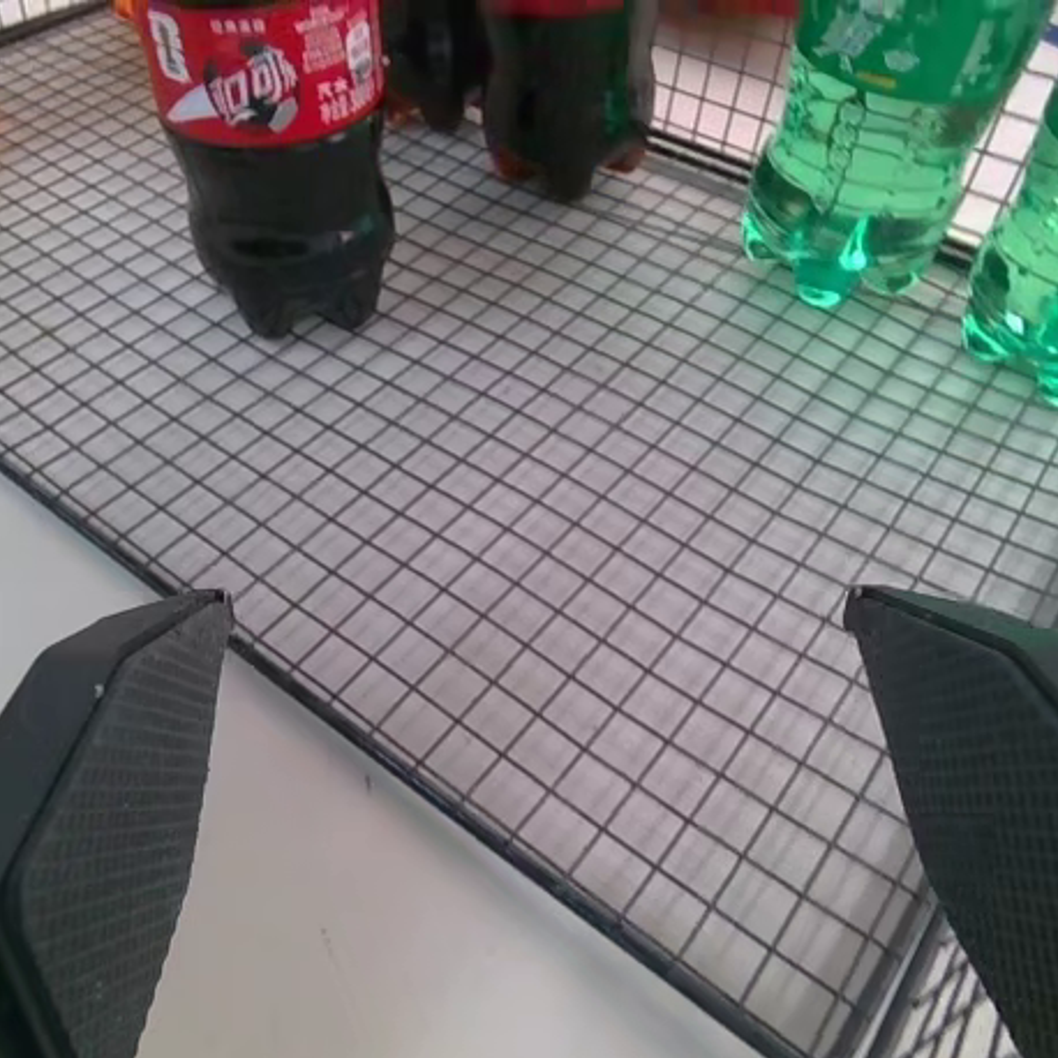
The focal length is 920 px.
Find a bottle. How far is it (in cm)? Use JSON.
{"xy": [899, 82], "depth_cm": 23.6}
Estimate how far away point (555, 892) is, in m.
0.18
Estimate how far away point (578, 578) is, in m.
0.23
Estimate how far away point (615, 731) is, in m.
0.20
